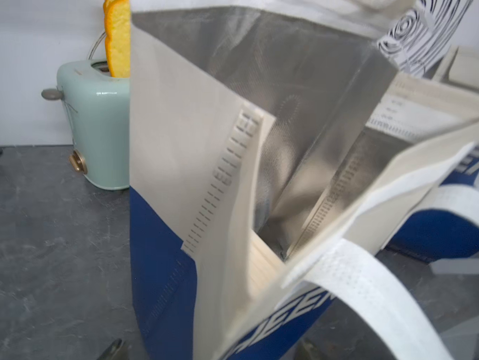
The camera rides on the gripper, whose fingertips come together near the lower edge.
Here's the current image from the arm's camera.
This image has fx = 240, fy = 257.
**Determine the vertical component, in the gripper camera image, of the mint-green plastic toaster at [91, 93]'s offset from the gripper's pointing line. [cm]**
up: 8.1 cm

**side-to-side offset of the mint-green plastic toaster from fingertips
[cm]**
left: 15.3 cm

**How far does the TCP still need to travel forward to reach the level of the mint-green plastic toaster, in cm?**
27.5 cm

